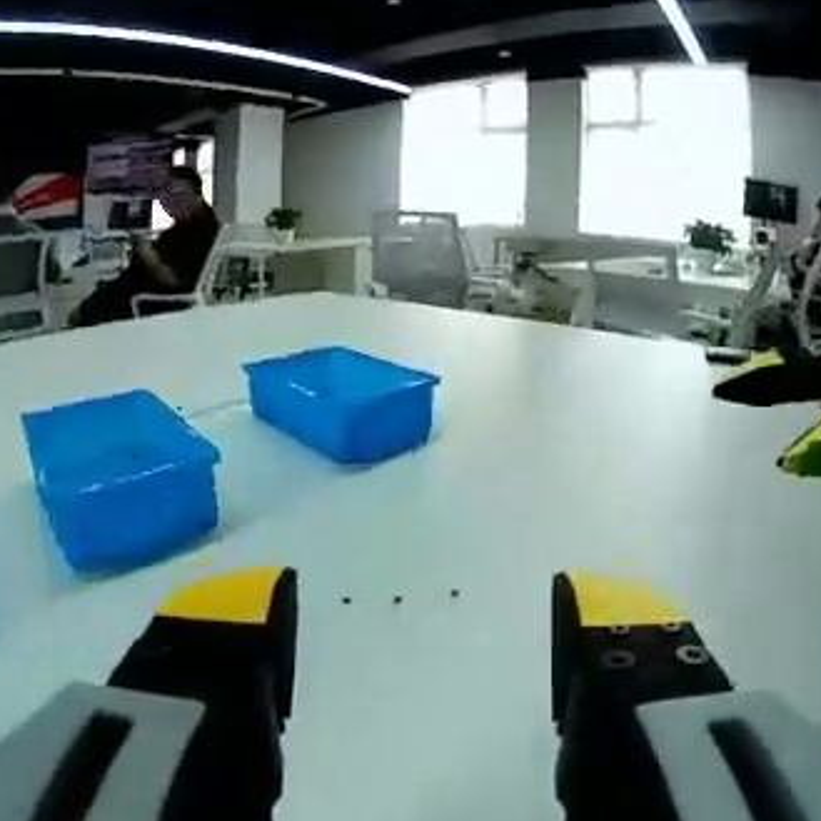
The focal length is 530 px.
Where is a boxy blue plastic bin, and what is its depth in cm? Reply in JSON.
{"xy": [358, 405], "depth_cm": 40.9}
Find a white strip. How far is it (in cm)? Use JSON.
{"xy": [98, 31], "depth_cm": 280.0}
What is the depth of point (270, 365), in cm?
52.4
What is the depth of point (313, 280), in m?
4.852
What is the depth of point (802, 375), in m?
0.239
